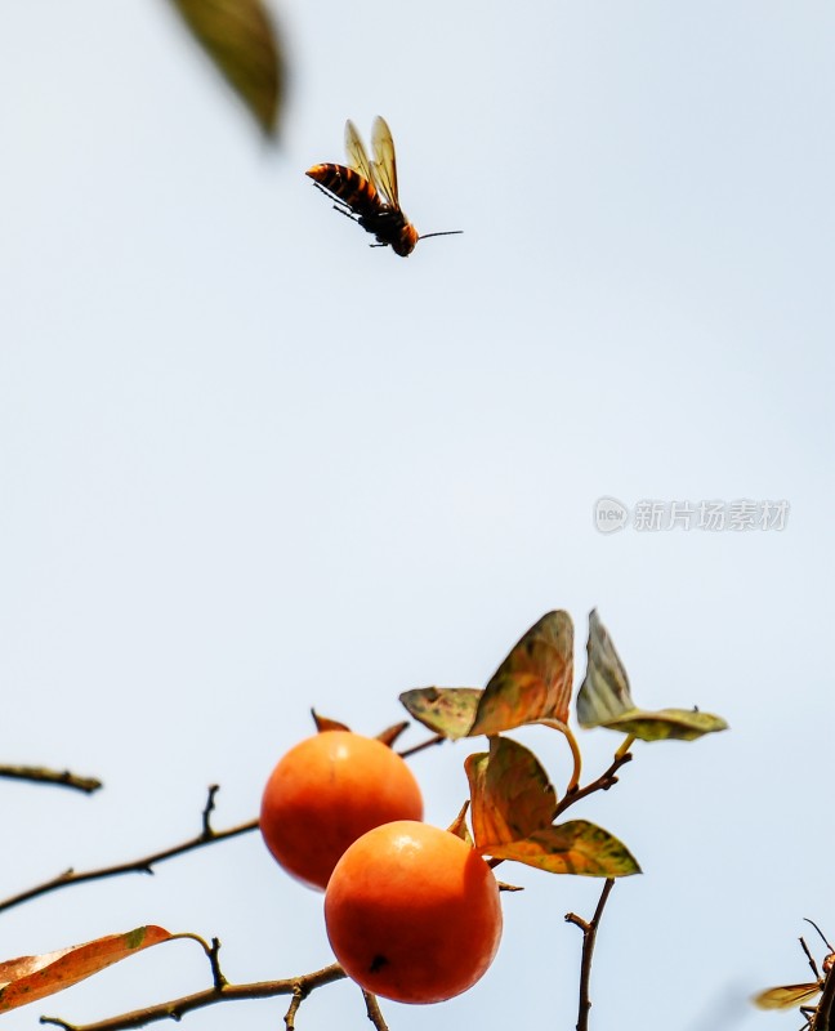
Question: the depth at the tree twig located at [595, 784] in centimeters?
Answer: 50.4 centimeters

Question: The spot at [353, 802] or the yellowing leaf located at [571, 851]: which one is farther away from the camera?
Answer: The spot at [353, 802]

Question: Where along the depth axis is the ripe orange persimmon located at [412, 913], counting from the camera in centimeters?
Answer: 49.9 centimeters

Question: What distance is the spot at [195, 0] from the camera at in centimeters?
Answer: 25.5 centimeters

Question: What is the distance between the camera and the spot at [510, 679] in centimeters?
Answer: 47.8 centimeters

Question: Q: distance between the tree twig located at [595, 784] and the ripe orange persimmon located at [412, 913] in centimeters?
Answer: 6.5 centimeters

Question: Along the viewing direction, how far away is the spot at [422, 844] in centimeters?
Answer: 51.0 centimeters

